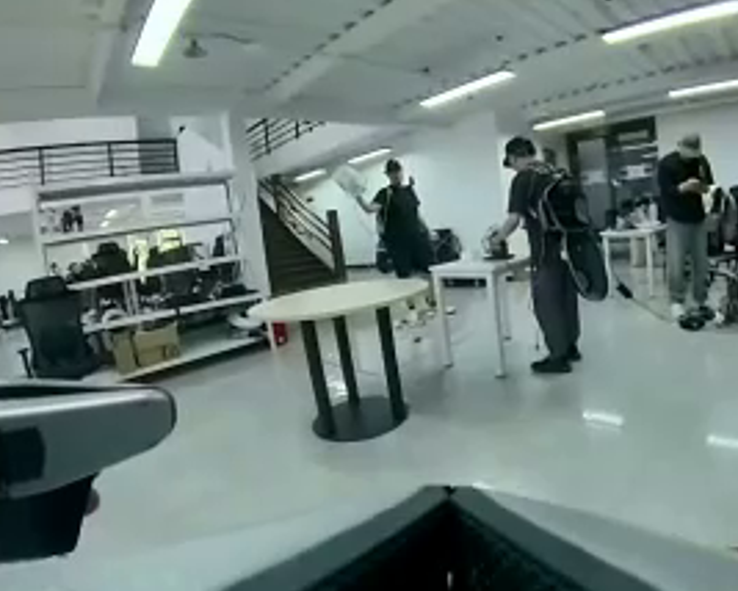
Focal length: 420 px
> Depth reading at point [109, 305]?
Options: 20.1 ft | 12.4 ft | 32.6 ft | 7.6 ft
12.4 ft
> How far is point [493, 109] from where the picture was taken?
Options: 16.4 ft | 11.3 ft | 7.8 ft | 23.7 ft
16.4 ft
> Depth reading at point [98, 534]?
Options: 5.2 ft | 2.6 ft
5.2 ft
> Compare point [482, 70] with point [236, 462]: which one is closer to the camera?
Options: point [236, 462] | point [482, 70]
point [236, 462]
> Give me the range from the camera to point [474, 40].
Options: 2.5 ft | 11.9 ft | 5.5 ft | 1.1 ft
11.9 ft
